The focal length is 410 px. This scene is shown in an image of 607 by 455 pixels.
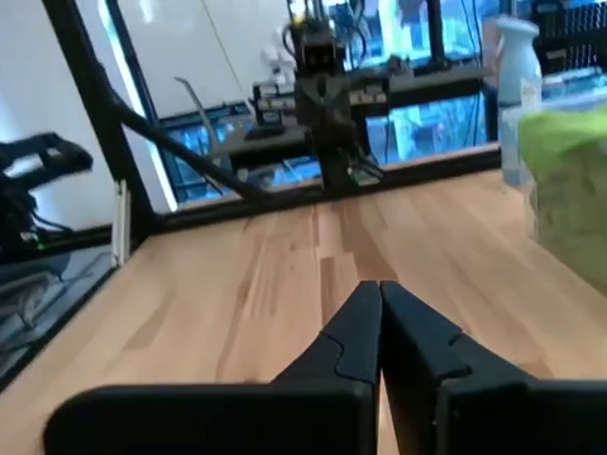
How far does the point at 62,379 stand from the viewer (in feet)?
1.38

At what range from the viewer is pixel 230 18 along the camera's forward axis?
2.94m

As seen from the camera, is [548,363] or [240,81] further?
[240,81]

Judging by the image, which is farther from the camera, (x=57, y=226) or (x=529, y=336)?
(x=57, y=226)

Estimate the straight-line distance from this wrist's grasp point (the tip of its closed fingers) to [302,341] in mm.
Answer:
297

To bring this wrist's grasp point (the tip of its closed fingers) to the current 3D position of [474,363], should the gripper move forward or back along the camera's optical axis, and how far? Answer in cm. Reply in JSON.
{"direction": "back", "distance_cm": 4.6}

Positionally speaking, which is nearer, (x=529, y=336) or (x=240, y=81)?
(x=529, y=336)

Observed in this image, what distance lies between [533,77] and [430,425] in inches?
24.98

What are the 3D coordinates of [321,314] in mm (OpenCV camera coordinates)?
(20, 89, 425)

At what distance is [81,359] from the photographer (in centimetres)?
44.8

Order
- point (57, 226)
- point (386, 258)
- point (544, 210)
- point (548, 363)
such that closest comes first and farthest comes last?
point (548, 363), point (544, 210), point (386, 258), point (57, 226)

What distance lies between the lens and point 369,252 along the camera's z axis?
529mm

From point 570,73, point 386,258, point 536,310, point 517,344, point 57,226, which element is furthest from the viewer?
point 570,73

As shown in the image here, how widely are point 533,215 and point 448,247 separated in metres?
0.10

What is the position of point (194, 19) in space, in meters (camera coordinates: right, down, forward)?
(-0.756, -1.452, 2.936)

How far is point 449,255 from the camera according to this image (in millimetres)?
474

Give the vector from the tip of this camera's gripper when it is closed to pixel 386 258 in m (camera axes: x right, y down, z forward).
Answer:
(0.082, 0.020, 0.396)

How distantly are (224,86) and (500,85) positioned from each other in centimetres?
276.2

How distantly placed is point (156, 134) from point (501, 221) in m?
0.57

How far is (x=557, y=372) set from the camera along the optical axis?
11.12 inches

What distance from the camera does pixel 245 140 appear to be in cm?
115.9

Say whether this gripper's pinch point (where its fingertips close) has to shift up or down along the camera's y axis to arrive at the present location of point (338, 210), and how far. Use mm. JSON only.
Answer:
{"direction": "up", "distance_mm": 48}

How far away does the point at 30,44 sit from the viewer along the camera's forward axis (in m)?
2.74

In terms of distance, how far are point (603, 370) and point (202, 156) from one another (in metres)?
0.66

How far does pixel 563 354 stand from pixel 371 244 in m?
0.28

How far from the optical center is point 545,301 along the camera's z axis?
0.36 meters

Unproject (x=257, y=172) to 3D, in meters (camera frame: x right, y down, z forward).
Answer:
(-0.126, -0.154, 1.168)
